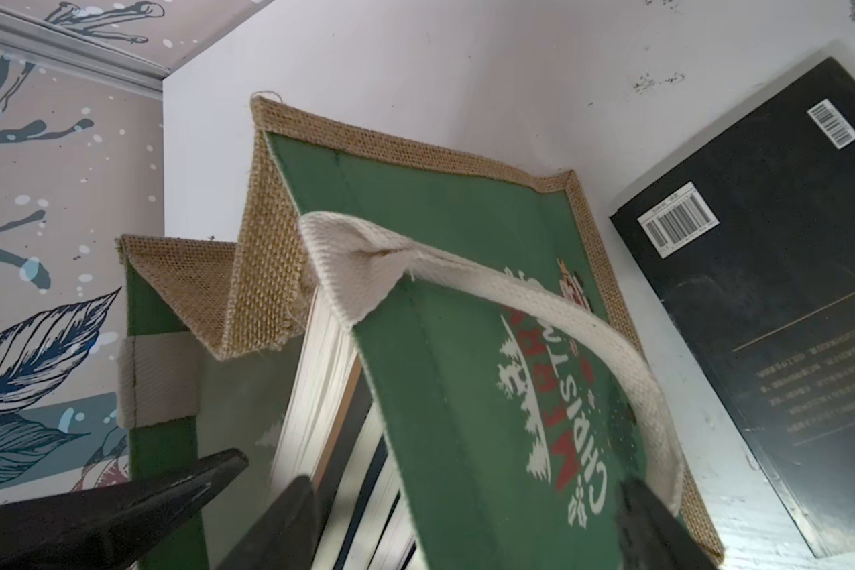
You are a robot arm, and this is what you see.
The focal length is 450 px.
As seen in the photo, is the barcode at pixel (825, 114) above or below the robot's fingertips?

The barcode at pixel (825, 114) appears above the robot's fingertips in the photo.

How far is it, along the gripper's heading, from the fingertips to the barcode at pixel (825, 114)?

Roughly 19 centimetres.

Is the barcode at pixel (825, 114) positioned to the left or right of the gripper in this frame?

Looks like right.

